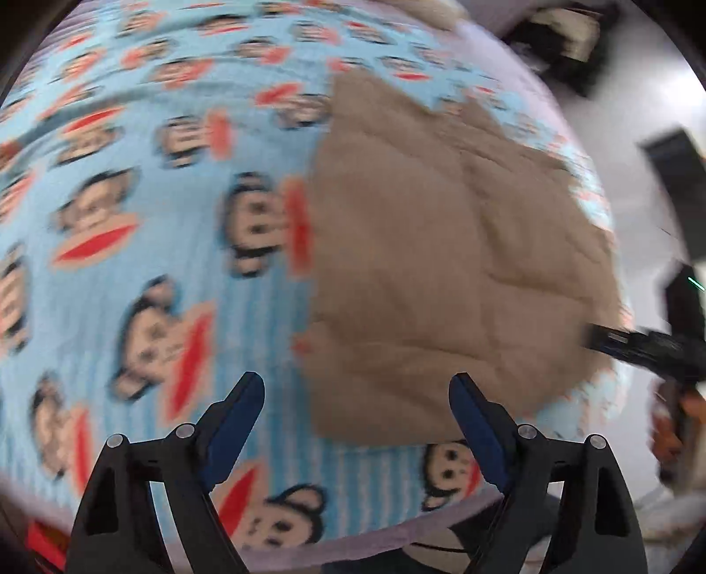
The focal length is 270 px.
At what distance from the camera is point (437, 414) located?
5.63 inches

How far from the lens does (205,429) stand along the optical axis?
2.65 inches

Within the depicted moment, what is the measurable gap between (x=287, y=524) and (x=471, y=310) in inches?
7.08

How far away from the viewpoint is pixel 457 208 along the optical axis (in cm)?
18.4

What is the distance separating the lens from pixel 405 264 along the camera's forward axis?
0.154 metres

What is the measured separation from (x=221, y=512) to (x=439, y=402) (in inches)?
5.69

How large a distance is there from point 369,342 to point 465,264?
0.291 ft

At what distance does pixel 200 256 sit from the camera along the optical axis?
150 millimetres

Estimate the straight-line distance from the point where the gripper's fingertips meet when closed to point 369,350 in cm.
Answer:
1.4

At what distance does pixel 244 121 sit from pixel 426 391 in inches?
9.85

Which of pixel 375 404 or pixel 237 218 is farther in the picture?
pixel 237 218

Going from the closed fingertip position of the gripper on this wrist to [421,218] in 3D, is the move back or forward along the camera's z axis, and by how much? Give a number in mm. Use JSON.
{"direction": "forward", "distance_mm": 36}

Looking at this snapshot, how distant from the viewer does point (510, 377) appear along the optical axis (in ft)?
0.557

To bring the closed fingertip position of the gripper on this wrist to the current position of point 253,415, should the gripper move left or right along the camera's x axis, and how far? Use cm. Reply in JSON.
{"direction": "left", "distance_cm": 3.9}

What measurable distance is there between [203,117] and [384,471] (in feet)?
1.015

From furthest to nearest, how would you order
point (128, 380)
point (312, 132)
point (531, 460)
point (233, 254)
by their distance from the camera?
1. point (312, 132)
2. point (233, 254)
3. point (128, 380)
4. point (531, 460)

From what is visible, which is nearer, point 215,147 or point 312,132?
point 215,147

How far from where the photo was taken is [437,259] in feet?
0.537

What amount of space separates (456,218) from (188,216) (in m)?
0.186

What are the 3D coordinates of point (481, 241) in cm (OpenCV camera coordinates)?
(9.5, -4.6, 18.8)

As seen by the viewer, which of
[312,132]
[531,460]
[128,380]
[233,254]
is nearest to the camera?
[531,460]

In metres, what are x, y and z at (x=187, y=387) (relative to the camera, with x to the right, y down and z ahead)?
(-0.094, 0.048, 0.127)

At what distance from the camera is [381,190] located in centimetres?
16.1

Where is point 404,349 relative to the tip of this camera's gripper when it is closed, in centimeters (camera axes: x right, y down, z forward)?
(2.6, -0.9, 1.3)

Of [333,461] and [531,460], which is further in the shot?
[333,461]

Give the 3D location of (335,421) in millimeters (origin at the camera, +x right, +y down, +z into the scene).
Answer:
(-11, 61, 130)

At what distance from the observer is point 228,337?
0.477ft
